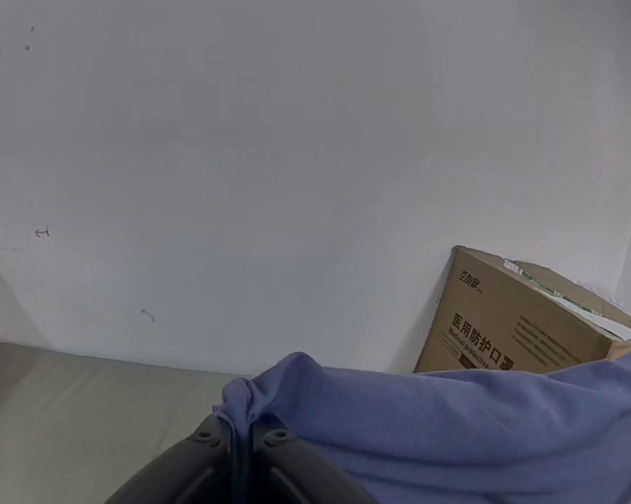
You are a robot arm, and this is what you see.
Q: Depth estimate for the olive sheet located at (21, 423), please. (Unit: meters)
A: 0.485m
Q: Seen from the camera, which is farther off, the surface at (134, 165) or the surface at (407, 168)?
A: the surface at (407, 168)
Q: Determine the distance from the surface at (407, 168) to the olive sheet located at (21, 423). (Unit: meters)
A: 1.224m
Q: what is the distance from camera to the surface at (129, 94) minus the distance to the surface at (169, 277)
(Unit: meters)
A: -0.156m
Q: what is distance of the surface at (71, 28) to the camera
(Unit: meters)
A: 0.577m
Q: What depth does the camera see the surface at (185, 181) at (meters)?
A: 0.781m
